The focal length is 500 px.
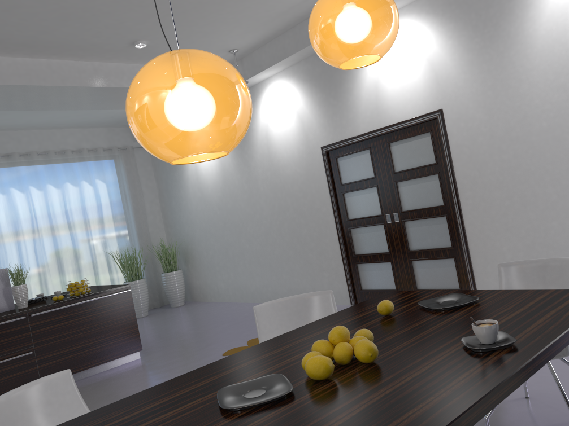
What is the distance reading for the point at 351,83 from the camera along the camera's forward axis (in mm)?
5885

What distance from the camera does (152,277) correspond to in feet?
31.1

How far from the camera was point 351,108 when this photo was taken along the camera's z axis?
5.94 m

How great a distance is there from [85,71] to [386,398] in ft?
18.5

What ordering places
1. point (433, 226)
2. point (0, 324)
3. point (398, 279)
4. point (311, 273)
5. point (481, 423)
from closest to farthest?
point (481, 423) < point (0, 324) < point (433, 226) < point (398, 279) < point (311, 273)

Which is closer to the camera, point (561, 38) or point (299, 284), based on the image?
point (561, 38)

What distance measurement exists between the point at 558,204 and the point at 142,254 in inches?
264

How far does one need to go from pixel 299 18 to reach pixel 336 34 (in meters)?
4.25

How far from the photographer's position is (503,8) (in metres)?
4.49

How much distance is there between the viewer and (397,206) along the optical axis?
5.68 m

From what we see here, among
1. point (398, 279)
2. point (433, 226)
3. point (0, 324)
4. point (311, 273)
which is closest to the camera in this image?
point (0, 324)

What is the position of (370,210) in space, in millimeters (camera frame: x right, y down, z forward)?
(1034, -34, 5989)

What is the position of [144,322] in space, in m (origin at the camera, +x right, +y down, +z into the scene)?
(-2.26, 1.77, 8.11)

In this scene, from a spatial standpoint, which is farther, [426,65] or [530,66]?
[426,65]

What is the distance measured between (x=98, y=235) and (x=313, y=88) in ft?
16.0

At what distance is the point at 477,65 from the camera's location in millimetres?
4738

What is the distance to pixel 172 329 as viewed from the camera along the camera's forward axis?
7.09 meters

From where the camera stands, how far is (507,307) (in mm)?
2009

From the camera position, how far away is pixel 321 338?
208cm

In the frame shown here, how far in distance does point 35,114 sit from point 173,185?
2.63 m

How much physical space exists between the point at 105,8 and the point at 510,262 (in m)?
4.09

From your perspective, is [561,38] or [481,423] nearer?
[481,423]

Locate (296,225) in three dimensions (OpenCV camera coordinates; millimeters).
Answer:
(173, 180, 6957)
